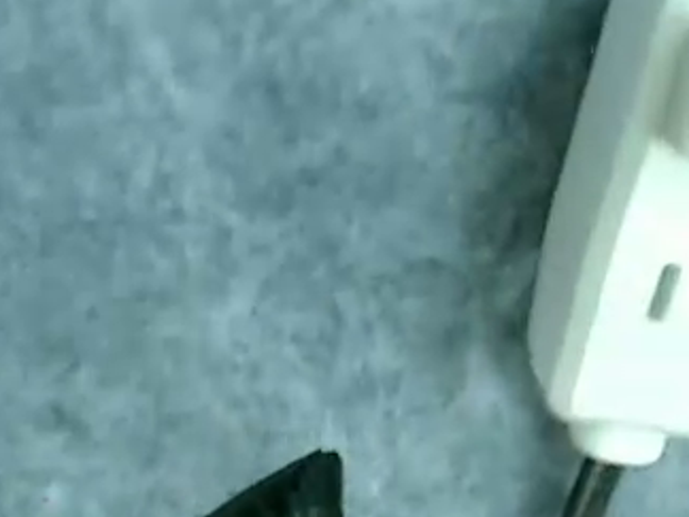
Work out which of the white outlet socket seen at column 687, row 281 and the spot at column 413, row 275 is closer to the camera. The white outlet socket seen at column 687, row 281
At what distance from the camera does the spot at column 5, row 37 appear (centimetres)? 11.2cm
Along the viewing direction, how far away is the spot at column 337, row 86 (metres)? 0.112m
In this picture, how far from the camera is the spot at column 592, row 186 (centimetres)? 10.1cm
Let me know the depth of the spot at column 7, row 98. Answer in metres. 0.115m
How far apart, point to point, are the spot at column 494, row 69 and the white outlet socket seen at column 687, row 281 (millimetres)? 33mm
